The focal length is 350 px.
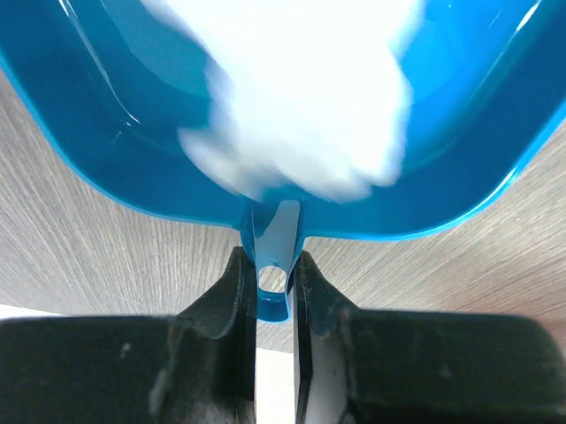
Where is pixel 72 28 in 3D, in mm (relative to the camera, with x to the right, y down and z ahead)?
(-52, -46, 85)

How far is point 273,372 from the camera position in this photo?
15.18 inches

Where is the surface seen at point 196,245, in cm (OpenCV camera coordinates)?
(-4.3, 1.5, 17.2)

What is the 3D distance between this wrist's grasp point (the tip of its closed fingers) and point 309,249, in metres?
0.022

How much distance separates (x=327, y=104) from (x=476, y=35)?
1.46 inches

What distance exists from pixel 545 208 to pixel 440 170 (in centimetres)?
5.5

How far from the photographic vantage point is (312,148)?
0.337 feet

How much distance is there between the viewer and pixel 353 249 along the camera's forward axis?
0.525ft

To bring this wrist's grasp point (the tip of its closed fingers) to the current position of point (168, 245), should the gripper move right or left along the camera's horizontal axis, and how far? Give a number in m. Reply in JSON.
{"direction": "left", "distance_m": 0.055}

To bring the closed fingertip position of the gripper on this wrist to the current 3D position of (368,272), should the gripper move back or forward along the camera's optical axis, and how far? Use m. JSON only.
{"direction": "forward", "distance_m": 0.029}

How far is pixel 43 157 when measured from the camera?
0.127 metres

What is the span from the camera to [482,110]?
8.8 cm

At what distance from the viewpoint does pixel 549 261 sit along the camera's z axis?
0.152 metres

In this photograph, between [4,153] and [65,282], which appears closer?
[4,153]

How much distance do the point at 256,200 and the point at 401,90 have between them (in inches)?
2.11

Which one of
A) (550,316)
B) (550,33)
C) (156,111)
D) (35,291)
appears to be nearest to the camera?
(550,33)

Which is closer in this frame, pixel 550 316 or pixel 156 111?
pixel 156 111

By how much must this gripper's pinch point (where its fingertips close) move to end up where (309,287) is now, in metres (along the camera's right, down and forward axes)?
(0.010, 0.002, -0.052)

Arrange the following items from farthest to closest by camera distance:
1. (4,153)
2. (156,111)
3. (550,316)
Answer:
(550,316) > (4,153) > (156,111)

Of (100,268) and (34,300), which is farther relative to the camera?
(34,300)

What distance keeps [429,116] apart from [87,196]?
0.134 metres

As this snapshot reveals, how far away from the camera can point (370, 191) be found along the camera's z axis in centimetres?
10.7

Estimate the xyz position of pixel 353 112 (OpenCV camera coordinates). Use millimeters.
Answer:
(19, -27, 94)

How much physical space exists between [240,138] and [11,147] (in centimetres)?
8.8

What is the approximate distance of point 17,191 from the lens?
5.82 inches

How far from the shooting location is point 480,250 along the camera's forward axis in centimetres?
15.0
